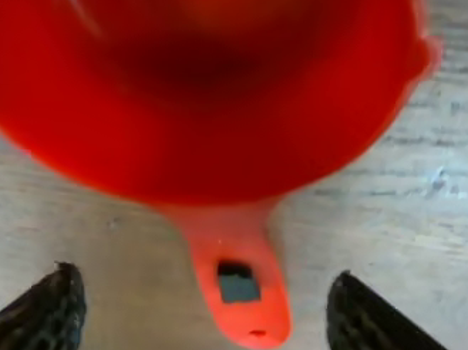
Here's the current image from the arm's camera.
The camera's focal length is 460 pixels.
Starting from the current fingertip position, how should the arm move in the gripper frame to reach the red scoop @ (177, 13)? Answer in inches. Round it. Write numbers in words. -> Left zero inches, up two inches, forward zero inches
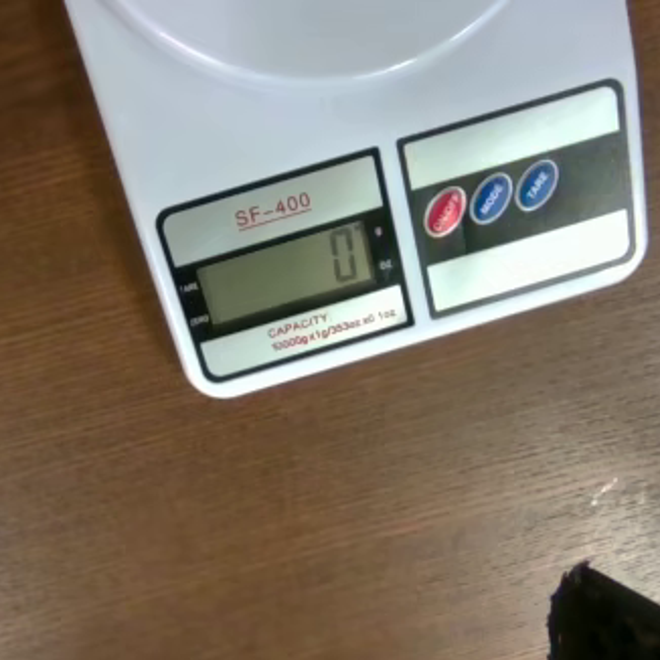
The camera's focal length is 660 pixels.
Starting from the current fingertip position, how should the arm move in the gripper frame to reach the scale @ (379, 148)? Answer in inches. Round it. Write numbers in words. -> Right one inch, up two inches, forward five inches
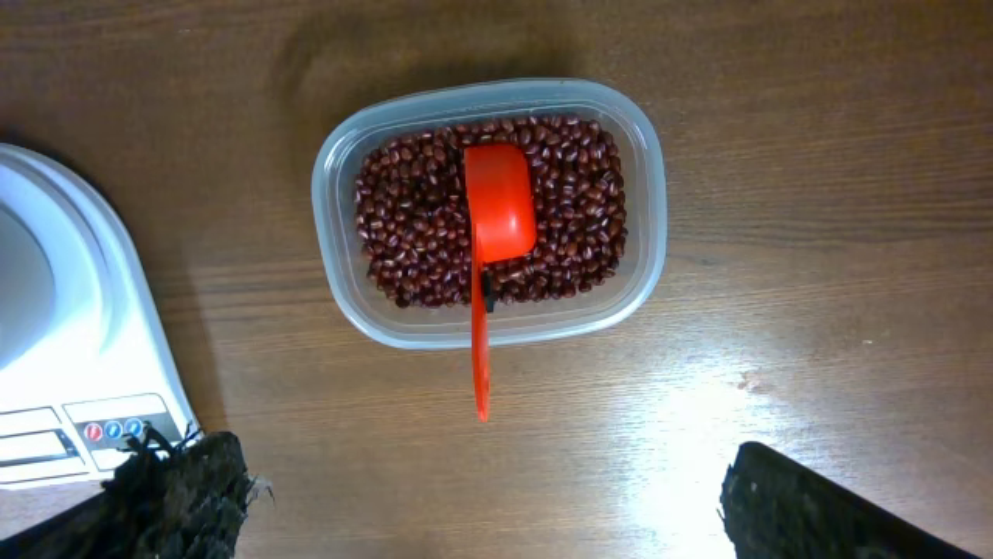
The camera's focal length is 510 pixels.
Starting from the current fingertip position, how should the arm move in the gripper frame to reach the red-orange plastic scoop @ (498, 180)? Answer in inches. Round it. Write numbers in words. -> Right zero inches, up one inch, forward six inches
